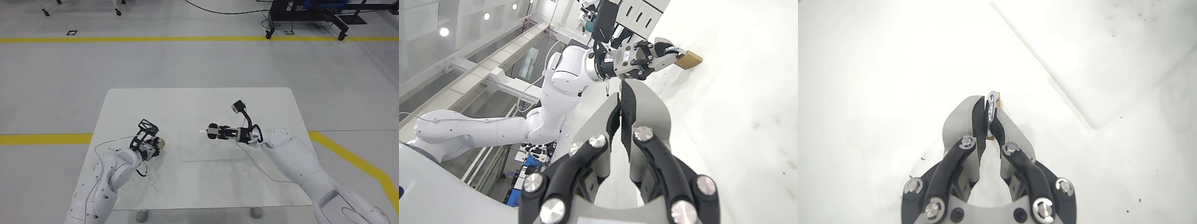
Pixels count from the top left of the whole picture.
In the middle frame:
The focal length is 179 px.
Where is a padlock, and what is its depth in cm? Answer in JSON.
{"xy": [690, 60], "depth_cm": 31.5}
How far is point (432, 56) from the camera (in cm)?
354.6
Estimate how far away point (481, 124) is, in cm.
48.4
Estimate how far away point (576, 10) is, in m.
5.961
